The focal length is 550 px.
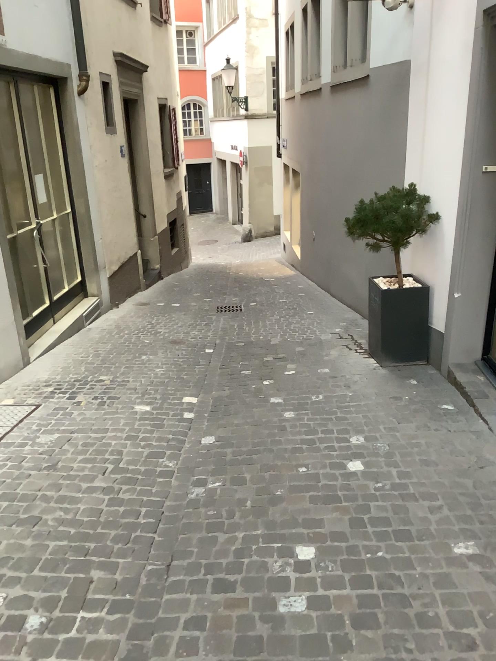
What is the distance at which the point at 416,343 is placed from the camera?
4.77 meters

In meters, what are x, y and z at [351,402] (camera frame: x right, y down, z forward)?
(0.74, 0.54, 4.00)

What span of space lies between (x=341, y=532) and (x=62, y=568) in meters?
1.22

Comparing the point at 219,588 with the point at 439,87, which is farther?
the point at 439,87

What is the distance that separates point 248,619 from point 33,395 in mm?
2887

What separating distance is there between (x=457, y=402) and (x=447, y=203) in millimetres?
1450

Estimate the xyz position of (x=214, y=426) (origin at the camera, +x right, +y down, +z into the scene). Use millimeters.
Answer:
(-234, 660, 3732)

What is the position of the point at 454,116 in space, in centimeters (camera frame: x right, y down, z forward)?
(146, -150, 390)

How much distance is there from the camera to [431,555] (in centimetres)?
229

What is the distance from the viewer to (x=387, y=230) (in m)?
4.52

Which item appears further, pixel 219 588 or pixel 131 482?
pixel 131 482

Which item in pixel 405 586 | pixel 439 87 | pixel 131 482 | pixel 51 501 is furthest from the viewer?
pixel 439 87

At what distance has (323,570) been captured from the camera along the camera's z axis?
2.24 m

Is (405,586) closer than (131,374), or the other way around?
(405,586)

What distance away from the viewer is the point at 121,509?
2.75 m

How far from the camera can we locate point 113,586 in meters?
2.22

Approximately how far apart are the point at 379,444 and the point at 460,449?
452 mm

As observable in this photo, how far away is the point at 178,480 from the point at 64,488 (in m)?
0.60

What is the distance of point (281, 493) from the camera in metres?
2.85

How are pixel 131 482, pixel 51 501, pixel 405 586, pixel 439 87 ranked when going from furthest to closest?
1. pixel 439 87
2. pixel 131 482
3. pixel 51 501
4. pixel 405 586

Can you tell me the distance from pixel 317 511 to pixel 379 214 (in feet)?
9.23

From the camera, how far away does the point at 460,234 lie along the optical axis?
13.1 feet

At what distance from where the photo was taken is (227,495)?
2.85m
